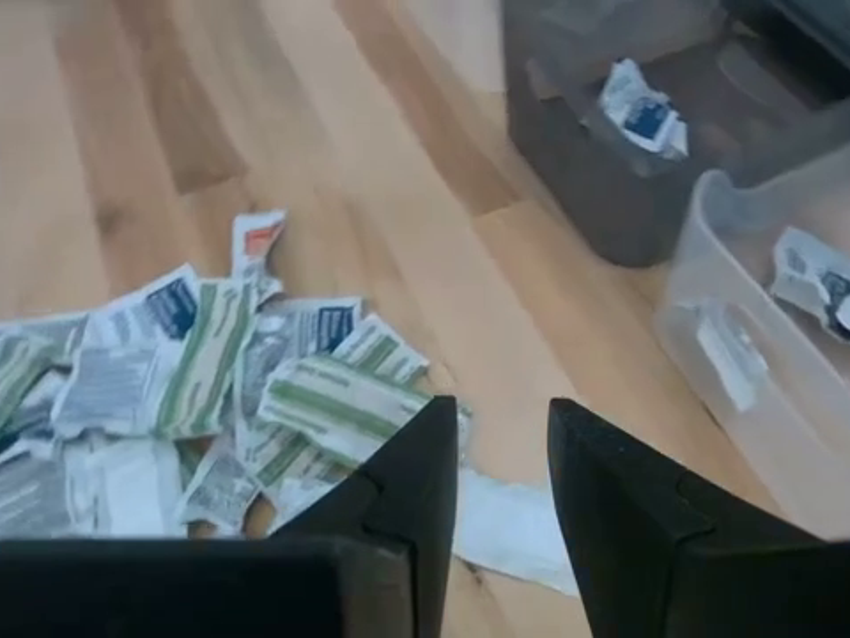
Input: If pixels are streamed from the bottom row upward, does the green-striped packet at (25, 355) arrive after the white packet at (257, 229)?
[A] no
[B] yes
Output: [A]
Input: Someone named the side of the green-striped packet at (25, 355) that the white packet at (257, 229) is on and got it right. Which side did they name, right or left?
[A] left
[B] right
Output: [B]
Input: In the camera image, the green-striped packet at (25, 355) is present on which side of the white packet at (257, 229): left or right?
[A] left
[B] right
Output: [A]
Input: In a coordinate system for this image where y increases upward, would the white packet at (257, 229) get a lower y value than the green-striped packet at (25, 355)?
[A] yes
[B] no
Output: [B]
